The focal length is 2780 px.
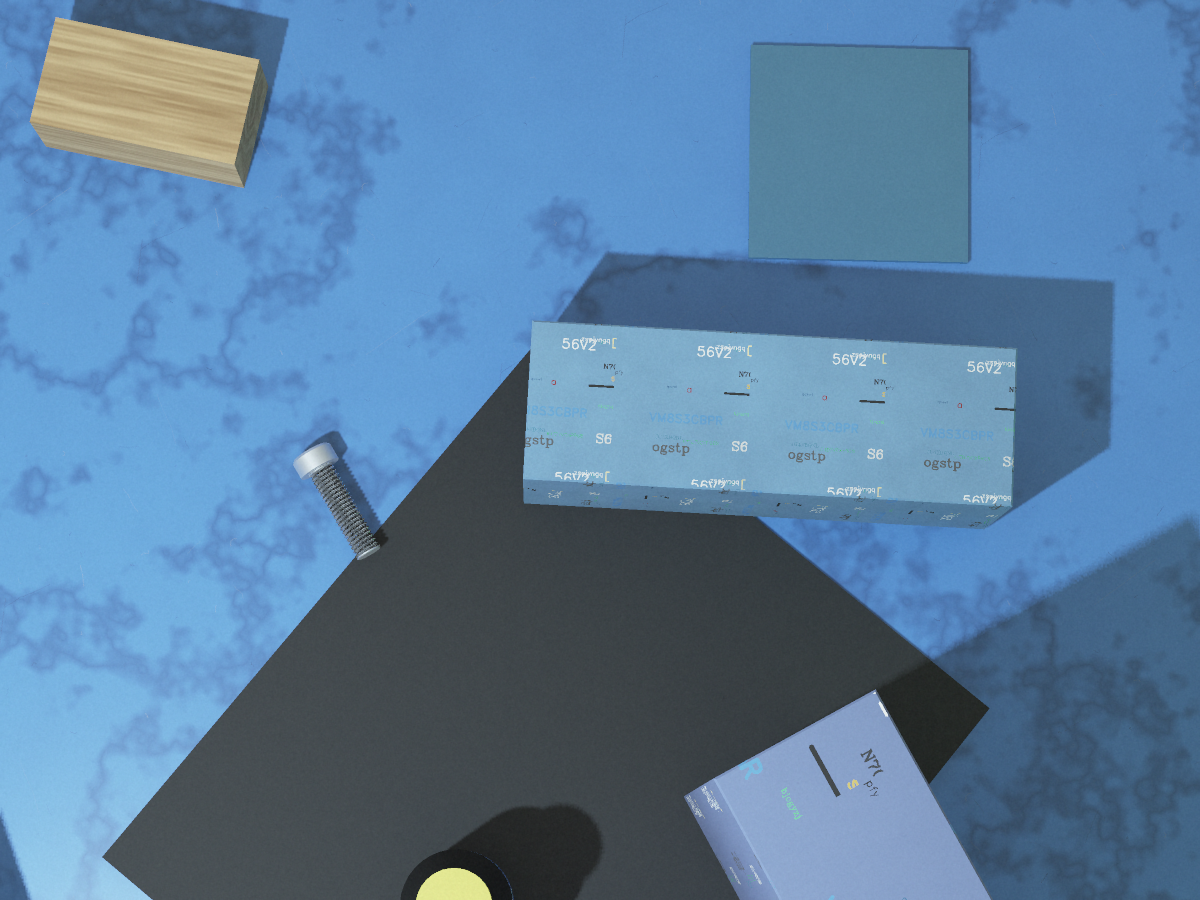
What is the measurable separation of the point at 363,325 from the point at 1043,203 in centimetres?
31.0

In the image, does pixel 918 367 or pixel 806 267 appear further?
pixel 806 267

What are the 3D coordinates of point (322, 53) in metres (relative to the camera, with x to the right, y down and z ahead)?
(-0.125, -0.179, 1.253)

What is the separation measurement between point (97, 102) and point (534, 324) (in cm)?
22.0

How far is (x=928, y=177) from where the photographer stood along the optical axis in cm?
124.7

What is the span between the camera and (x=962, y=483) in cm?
115.1

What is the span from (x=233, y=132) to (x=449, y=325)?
5.00 inches

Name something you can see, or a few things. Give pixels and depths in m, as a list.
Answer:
- block (149, 102): 1.205 m
- tile (858, 154): 1.248 m

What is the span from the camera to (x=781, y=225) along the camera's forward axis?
1.24 metres

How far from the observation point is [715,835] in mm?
1138

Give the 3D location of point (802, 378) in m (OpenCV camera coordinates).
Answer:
(0.084, -0.030, 1.156)

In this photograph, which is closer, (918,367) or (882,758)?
(882,758)

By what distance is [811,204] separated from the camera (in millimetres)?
1244

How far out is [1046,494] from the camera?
4.032 ft

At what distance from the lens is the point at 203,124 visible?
3.951 ft

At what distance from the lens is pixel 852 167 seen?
1.25m

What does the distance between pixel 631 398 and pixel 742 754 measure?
170 millimetres

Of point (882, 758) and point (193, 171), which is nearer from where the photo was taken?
point (882, 758)
